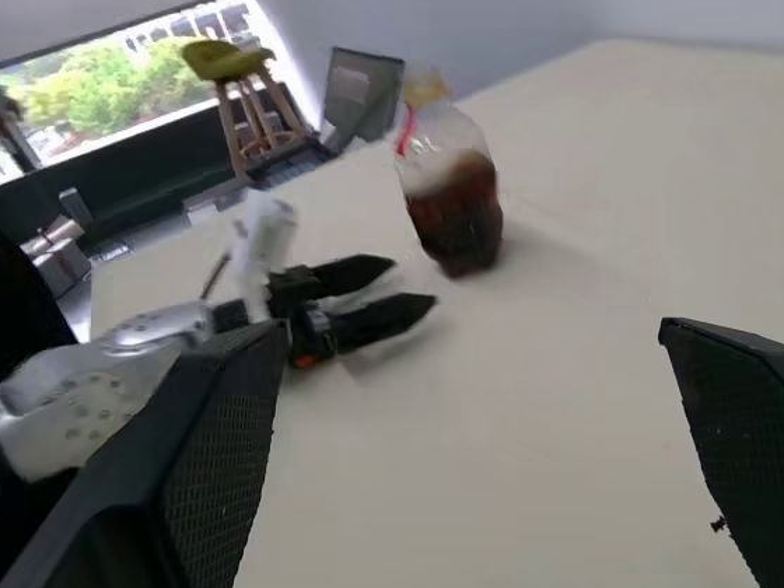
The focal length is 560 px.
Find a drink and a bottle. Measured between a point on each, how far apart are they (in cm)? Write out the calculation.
Drink: at (457, 216), depth ≈ 38.8 cm
Bottle: at (444, 163), depth ≈ 37.6 cm
Offset across the image ≈ 3.6 cm
Depth offset = 38.8 − 37.6 = 1.2 cm
Straight-line distance = √(offset across the image² + depth offset²) = √(3.6² + 1.2²) = 3.8 cm
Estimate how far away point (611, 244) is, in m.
0.392
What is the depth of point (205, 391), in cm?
6.9
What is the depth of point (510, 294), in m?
0.376
